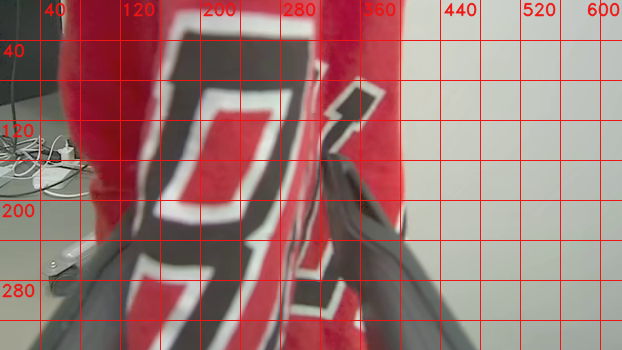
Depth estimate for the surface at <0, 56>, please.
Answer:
~59.6 in
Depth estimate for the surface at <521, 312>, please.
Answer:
~25.6 in
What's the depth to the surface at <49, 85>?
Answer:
~74.4 in
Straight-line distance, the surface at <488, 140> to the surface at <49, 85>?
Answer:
~82.0 in
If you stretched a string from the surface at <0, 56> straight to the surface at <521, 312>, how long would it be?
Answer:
~76.8 in
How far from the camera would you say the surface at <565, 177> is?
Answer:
~22.1 in
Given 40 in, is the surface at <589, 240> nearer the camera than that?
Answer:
yes
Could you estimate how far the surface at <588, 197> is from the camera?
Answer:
~22.1 in
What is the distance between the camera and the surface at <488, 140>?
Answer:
~22.7 in
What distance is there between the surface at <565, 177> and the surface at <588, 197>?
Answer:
~1.5 in
